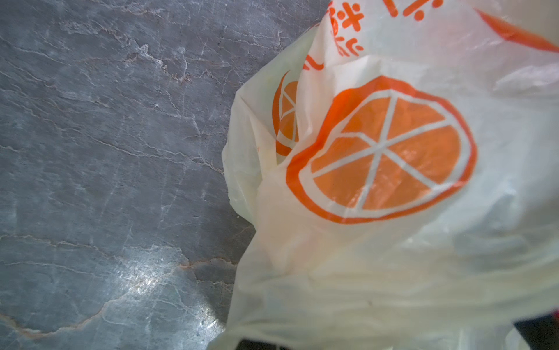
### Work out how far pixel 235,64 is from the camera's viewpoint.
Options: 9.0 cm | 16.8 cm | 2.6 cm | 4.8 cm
16.8 cm

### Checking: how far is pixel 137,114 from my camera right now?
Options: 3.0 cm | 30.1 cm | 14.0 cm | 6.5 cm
14.0 cm

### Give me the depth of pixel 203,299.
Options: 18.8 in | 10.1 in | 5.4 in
5.4 in

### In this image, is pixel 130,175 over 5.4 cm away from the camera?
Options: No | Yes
Yes

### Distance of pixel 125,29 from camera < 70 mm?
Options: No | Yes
No

